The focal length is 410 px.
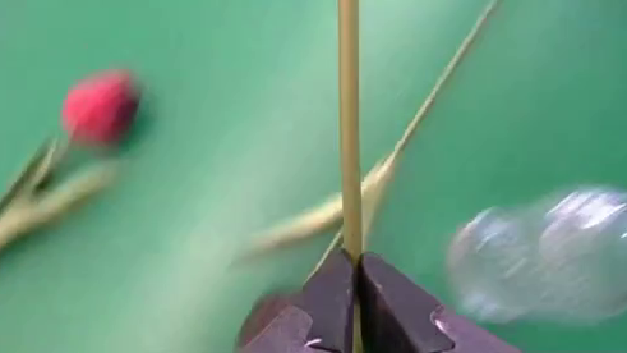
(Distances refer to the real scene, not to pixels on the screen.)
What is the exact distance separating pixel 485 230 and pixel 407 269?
0.060 meters

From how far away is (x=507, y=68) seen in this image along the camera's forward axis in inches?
12.17

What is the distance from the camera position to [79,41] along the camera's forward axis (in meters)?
0.278

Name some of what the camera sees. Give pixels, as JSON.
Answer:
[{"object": "thin green stem", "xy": [350, 159]}]

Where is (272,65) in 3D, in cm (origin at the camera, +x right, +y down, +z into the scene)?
(-2.8, -7.5, 28.9)

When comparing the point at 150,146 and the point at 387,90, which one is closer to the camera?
the point at 150,146

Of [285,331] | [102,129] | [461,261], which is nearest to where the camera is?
[285,331]

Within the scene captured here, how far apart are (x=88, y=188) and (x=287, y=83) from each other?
0.142 m

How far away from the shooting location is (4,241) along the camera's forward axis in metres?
0.227

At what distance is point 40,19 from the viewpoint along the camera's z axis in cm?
28.0

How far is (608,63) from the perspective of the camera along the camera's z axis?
0.321 meters

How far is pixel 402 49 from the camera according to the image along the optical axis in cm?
30.4

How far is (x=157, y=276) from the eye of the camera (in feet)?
0.791

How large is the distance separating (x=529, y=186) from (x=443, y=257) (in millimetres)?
83

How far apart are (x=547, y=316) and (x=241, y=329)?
0.637ft

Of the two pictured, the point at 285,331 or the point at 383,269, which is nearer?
the point at 285,331

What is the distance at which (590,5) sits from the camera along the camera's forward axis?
0.334 meters

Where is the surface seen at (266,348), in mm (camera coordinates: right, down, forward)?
(-7, 26, 60)
